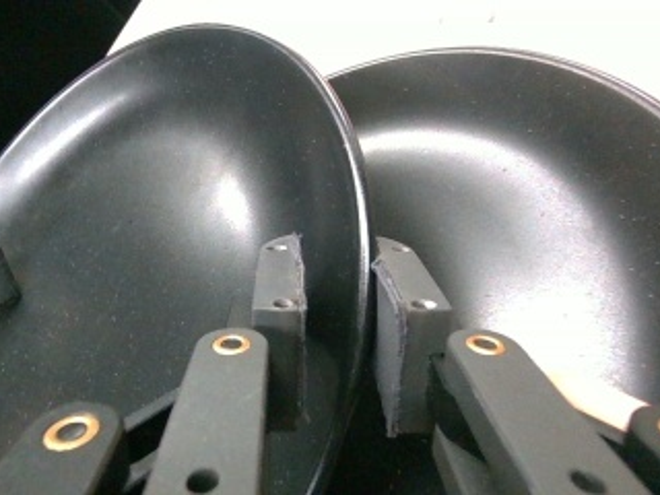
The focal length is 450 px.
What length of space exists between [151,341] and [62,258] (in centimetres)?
6.4

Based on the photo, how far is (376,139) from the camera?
17.3 cm

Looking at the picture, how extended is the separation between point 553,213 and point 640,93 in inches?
1.32

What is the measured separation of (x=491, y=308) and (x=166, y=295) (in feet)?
0.360

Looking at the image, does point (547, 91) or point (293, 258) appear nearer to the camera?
point (293, 258)

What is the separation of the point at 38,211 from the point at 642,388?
0.226m

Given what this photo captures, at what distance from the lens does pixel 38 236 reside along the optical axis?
19.2 centimetres

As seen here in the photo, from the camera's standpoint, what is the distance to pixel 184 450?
0.160 feet

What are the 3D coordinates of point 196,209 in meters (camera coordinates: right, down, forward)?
(-0.050, -0.014, 0.163)

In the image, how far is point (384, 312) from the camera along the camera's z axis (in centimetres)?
8.4

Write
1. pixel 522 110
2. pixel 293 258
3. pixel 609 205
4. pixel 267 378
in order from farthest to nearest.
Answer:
pixel 522 110 → pixel 609 205 → pixel 293 258 → pixel 267 378

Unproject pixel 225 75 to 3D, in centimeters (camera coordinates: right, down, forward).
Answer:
(-3.8, -6.2, 15.9)

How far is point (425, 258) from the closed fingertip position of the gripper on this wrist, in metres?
0.048

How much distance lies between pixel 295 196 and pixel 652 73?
0.421 feet

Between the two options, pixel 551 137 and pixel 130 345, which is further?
pixel 130 345

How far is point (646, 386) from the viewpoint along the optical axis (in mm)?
98

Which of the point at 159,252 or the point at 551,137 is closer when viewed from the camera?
the point at 551,137

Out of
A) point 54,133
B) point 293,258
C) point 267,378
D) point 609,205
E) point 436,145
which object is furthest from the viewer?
point 54,133

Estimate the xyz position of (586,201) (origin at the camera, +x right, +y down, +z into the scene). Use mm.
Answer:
(66, -12, 120)

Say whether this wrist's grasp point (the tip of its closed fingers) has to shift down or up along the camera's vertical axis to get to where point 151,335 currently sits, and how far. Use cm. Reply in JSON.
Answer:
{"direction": "down", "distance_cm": 2.6}

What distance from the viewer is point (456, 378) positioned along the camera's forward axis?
0.218 feet

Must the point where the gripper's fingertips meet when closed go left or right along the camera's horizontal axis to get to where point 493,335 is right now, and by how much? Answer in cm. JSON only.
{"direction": "right", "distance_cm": 2.6}

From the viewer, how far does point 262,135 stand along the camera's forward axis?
0.146 metres

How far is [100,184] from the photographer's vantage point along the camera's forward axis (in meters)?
0.188

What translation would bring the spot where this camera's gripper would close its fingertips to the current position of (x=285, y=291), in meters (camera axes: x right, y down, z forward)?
(-0.008, 0.001, -0.035)

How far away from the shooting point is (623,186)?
0.112m

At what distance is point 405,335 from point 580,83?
0.093 m
